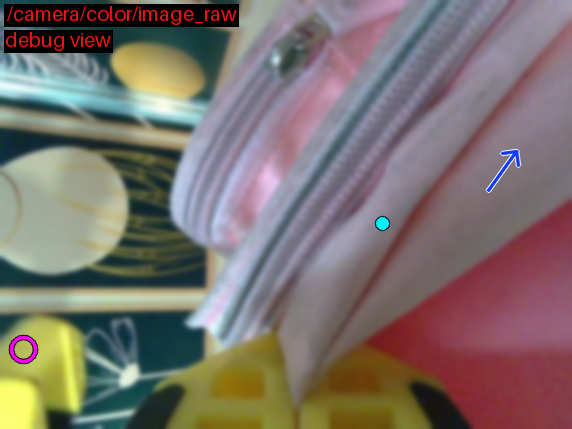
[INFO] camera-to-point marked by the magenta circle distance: 17.9 cm.
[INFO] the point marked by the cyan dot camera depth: 7.0 cm.
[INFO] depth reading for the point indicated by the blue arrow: 6.4 cm.
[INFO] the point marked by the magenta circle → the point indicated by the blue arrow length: 22.5 cm.
